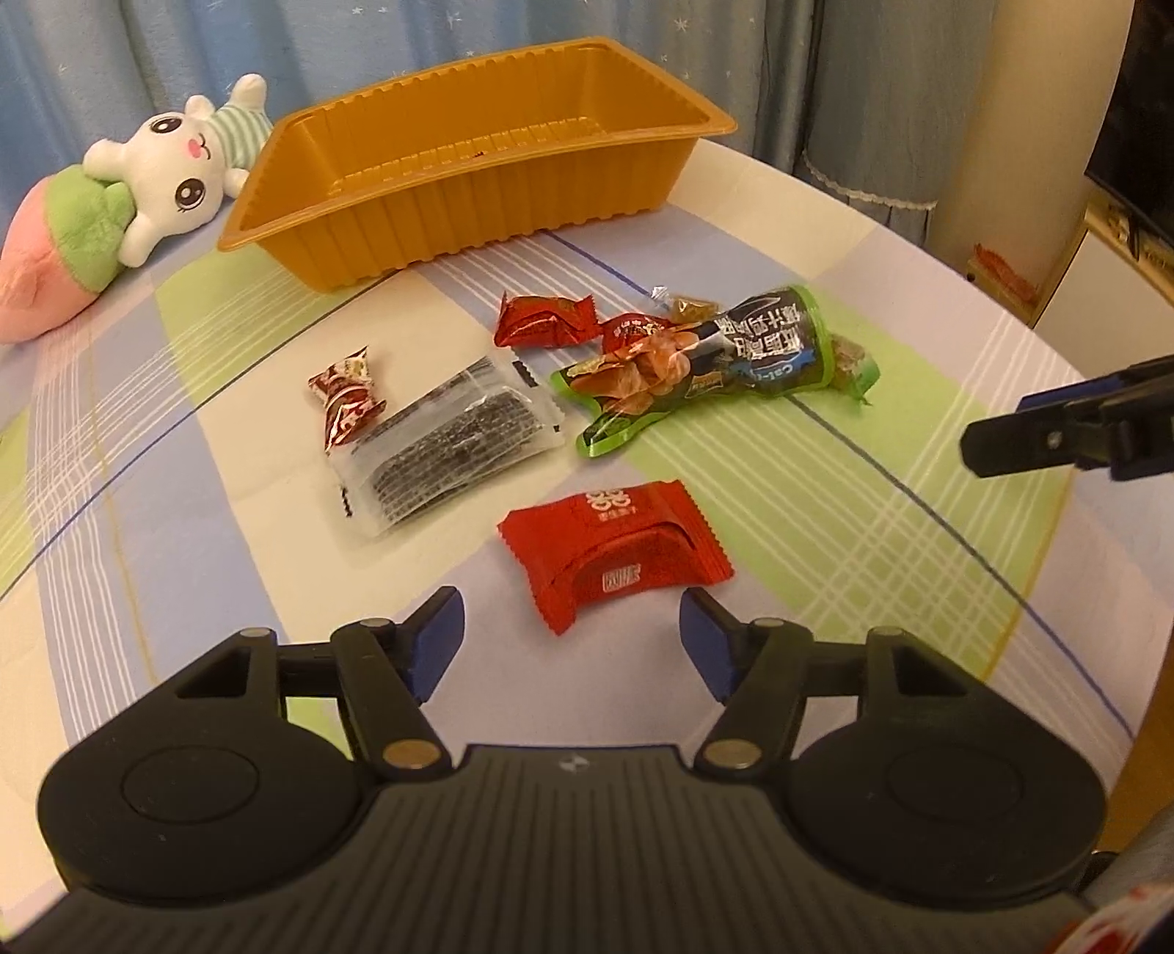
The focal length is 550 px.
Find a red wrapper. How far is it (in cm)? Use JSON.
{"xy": [601, 544], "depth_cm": 16.6}
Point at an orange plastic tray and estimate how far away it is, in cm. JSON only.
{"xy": [544, 164], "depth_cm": 24.2}
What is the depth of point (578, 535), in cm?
16.9
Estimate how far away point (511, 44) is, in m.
0.689
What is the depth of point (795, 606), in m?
0.174
